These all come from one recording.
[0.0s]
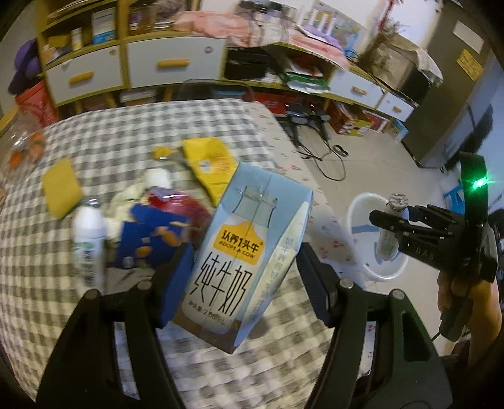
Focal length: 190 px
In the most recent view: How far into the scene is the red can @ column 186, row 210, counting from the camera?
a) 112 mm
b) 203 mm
b
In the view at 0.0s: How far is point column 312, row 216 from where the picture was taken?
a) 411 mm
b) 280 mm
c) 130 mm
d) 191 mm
b
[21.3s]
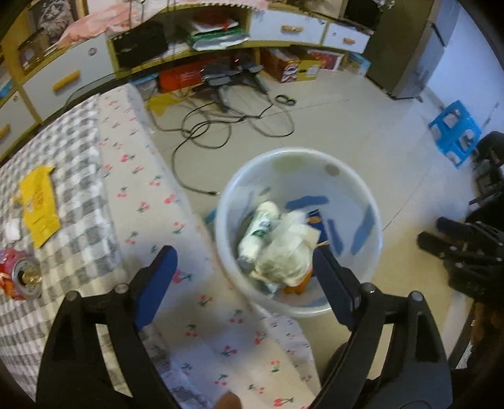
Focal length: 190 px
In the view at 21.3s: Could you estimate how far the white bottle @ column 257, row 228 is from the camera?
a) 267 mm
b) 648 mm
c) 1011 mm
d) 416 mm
a
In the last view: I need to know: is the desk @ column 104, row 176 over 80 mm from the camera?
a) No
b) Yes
b
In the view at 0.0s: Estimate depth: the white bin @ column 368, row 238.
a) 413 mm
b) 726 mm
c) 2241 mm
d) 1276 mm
a
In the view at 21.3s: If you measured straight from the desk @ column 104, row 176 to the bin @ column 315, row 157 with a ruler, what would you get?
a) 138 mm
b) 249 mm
b
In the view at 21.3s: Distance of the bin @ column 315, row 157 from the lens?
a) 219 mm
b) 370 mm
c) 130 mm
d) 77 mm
a
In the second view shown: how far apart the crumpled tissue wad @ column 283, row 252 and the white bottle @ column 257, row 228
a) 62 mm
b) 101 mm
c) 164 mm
a
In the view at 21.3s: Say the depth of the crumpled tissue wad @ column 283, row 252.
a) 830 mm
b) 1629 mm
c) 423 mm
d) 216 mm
d
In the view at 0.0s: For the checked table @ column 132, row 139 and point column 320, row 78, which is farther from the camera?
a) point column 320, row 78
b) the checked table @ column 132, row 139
a
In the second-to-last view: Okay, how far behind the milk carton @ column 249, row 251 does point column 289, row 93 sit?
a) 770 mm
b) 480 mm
a
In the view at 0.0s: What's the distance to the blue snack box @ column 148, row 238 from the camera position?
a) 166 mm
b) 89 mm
a
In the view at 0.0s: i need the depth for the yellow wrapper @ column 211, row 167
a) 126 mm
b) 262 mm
b
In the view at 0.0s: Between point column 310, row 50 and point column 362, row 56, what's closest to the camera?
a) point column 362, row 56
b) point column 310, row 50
b
